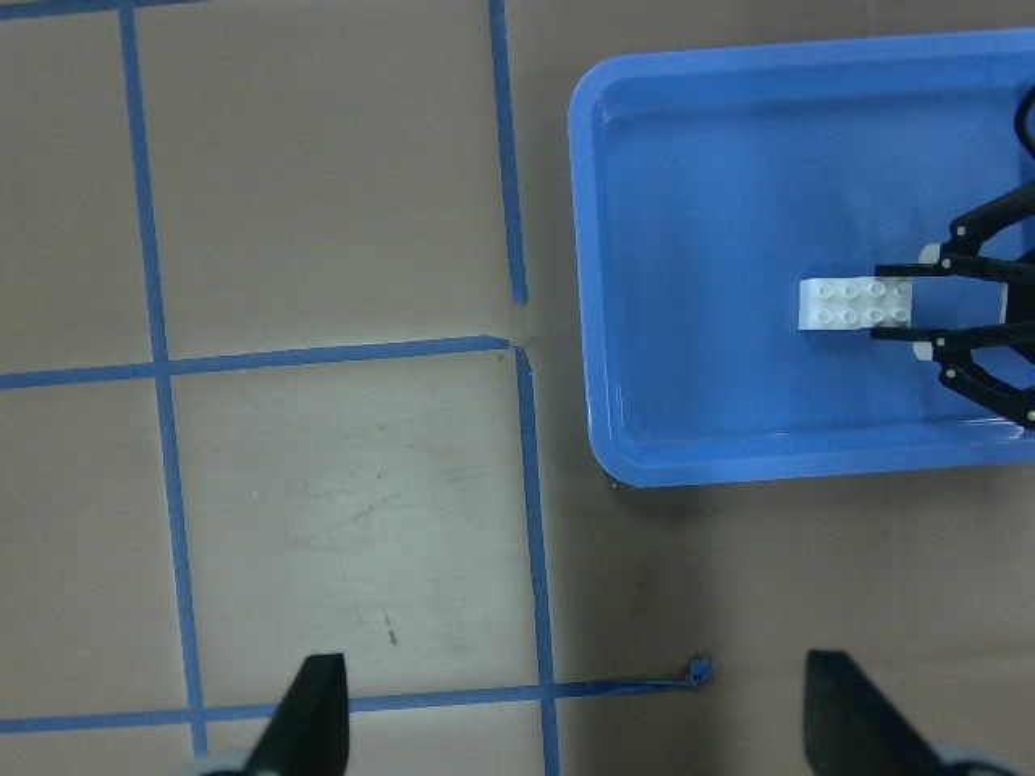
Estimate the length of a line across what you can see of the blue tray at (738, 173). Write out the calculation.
True size ≈ 26.4 cm
Edge pixels: (799, 44), (827, 474)
Size in the image = sqrt((827 - 799)^2 + (474 - 44)^2) = 431 px
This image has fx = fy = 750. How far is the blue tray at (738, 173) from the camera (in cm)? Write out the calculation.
Depth = focal length * true size / size in the image = 750 * 26.4 / 431 = 45.9 cm
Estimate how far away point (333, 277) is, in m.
0.501
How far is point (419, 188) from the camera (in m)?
0.496
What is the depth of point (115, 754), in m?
0.520
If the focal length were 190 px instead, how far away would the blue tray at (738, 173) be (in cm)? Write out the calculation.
Depth = focal length * true size / size in the image = 190 * 26.4 / 431 = 11.6 cm
